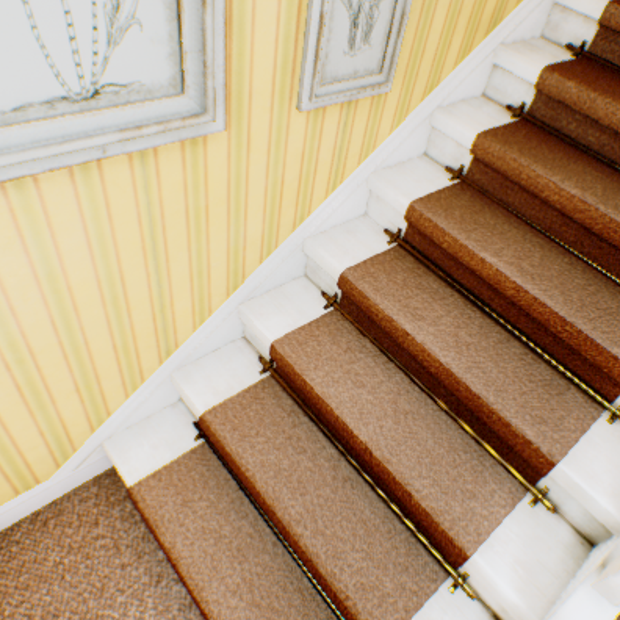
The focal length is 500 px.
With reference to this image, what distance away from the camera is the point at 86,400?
1986 mm

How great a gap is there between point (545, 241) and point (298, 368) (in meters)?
1.14

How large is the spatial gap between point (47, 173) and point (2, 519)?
5.03 ft

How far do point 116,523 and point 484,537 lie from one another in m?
1.54

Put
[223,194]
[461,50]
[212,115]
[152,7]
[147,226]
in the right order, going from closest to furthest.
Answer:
[152,7] → [212,115] → [147,226] → [223,194] → [461,50]

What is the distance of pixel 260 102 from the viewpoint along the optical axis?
5.27ft

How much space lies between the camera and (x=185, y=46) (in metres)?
1.30

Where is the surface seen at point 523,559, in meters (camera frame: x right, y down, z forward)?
(0.71, 0.82, 1.60)

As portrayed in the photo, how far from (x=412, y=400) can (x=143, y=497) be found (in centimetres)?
115

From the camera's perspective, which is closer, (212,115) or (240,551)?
(212,115)

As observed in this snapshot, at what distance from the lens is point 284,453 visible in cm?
200

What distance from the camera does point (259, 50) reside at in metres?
1.48

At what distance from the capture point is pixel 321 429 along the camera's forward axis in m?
2.08

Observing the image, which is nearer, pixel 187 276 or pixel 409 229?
pixel 187 276

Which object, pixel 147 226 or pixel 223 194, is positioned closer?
pixel 147 226

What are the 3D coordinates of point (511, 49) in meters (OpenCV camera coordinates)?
(0.91, -1.17, 2.21)

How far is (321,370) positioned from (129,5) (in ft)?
4.37

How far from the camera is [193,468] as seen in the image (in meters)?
2.16

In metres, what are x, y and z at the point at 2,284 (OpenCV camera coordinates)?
(-0.84, -0.07, 1.45)

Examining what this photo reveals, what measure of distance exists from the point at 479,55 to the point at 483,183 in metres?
0.56

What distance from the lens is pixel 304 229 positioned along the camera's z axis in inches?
85.4

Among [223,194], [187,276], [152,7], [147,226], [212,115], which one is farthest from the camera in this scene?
[187,276]

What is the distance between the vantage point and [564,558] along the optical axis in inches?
63.5
